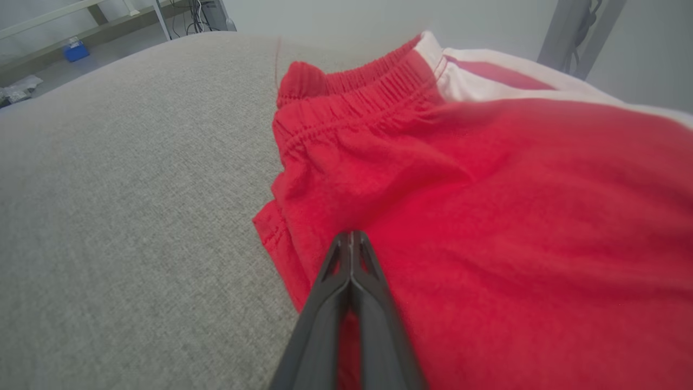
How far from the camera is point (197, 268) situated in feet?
0.364

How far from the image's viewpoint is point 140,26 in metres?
1.436

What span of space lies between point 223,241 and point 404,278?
0.264ft

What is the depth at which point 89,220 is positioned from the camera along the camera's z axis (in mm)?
142

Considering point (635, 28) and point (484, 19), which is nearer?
point (635, 28)

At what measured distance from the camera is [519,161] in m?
0.098

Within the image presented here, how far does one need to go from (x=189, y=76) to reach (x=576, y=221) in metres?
0.342

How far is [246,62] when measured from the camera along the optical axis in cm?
27.9

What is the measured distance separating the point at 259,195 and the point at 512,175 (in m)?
0.112

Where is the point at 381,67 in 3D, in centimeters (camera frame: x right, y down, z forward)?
(1.6, -7.0, 12.3)

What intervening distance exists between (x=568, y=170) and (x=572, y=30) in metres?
0.400

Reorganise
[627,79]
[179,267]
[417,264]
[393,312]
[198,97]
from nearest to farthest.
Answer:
[393,312] → [417,264] → [179,267] → [198,97] → [627,79]

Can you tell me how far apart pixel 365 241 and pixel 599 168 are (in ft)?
0.266

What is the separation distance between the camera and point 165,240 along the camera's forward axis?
125mm

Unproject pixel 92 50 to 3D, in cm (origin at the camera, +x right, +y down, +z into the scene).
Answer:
(-136.8, -90.0, 135.9)

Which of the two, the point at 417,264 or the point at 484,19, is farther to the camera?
the point at 484,19

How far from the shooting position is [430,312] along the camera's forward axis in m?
0.082

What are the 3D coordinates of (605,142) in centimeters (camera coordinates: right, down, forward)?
(8.9, -2.6, 8.8)

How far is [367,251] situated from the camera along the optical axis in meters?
0.087

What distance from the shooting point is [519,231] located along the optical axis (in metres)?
0.087

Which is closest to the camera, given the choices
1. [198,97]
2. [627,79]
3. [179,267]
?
[179,267]

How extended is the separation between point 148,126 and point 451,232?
24.2 cm
